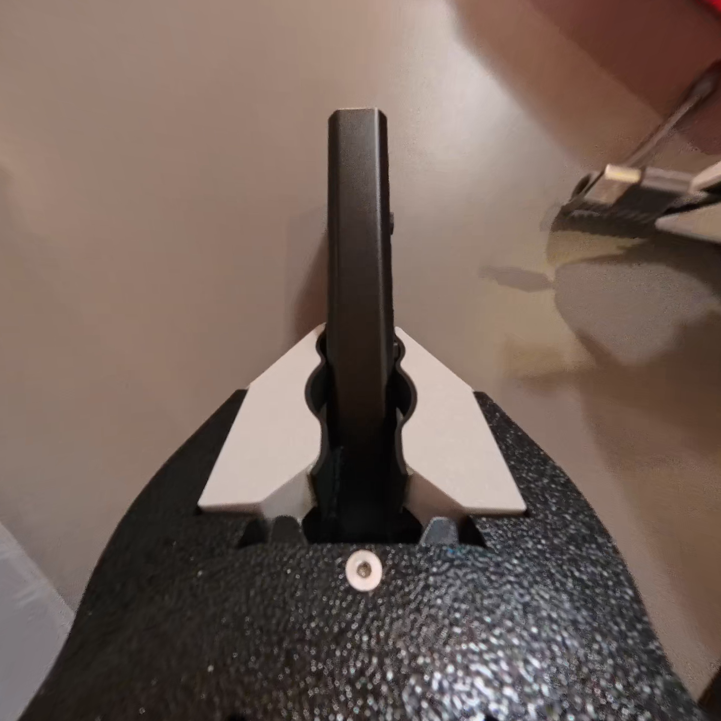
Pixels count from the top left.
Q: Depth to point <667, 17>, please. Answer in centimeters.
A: I'd say 18.3 centimeters.
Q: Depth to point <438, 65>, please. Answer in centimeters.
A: I'd say 18.1 centimeters.
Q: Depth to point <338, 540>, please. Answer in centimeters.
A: I'd say 10.1 centimeters.
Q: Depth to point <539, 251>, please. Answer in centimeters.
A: I'd say 16.2 centimeters.
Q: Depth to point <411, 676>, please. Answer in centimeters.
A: I'd say 4.0 centimeters.
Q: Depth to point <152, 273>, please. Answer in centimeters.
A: I'd say 16.3 centimeters.
